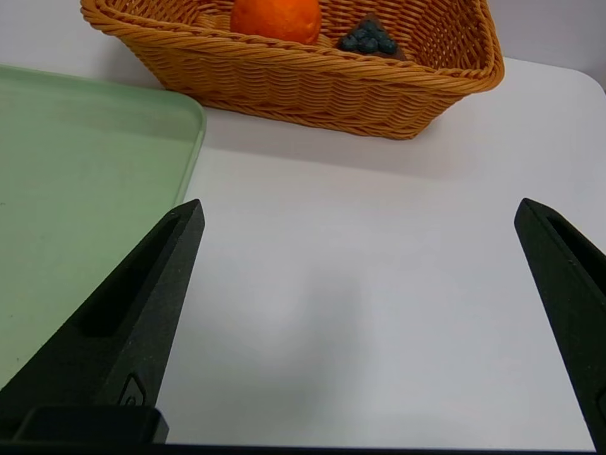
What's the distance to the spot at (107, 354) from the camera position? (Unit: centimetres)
7.3cm
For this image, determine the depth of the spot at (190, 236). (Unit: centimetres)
11.5cm
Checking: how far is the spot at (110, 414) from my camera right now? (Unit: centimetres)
6.2cm
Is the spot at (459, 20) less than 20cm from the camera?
nope
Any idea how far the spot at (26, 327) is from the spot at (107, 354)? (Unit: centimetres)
20.5cm
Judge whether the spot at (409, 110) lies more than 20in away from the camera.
nope
